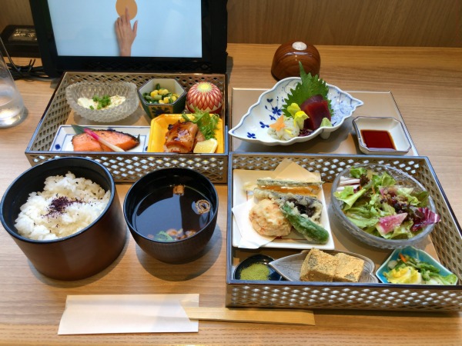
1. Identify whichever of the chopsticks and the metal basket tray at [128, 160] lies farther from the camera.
The metal basket tray is further.
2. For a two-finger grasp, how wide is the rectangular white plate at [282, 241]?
It measures about 11.1 centimetres.
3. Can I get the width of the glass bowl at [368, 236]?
Roughly 11.1 centimetres.
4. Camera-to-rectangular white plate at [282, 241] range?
Roughly 59.9 centimetres.
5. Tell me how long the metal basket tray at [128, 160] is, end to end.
It comes to about 21.4 centimetres.
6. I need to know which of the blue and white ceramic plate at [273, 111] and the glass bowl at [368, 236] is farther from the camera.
The blue and white ceramic plate is further.
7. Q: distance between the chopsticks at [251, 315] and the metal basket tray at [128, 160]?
About 22.0 centimetres.
